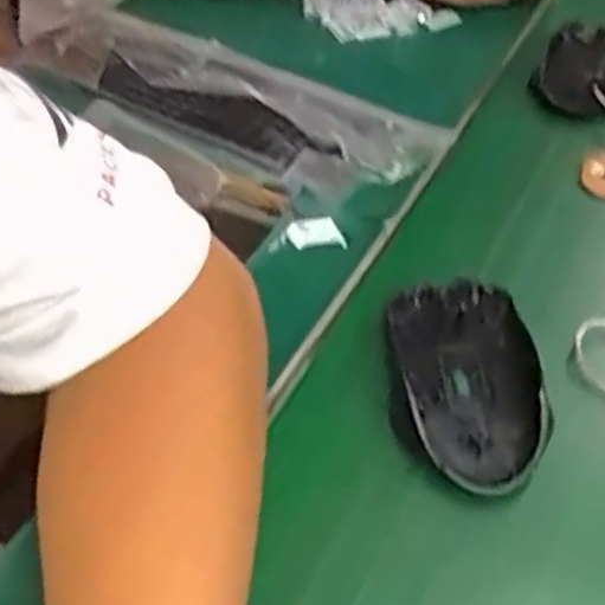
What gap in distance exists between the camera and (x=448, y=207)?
753mm

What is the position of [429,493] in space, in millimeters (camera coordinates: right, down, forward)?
(54, 81, 364)

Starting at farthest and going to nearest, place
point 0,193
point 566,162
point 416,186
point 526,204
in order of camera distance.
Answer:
point 526,204 > point 566,162 > point 416,186 > point 0,193

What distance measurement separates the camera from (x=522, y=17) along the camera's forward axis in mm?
619

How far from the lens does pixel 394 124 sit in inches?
19.90

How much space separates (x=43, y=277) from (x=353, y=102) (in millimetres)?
286

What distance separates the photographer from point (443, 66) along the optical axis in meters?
0.62

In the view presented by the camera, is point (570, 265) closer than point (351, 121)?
No

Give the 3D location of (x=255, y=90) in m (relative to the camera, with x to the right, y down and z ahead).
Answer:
(-0.029, -0.130, 0.519)

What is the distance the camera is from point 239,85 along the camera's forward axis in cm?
52.3

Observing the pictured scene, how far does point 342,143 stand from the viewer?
19.26 inches

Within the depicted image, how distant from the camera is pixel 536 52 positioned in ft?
2.03

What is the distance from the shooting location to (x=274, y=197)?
1.575 feet

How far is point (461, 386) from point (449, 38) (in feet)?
1.09

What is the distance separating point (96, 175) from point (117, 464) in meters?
0.10

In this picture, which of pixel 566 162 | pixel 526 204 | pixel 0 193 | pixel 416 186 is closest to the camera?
pixel 0 193

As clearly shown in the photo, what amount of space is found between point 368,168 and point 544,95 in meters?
0.15

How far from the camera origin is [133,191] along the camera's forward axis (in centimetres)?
30.9

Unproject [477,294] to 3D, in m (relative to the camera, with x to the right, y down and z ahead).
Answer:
(0.085, -0.004, 0.415)

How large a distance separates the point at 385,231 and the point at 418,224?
345 mm

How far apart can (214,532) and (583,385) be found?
18.2 centimetres

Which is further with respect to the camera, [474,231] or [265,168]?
[474,231]
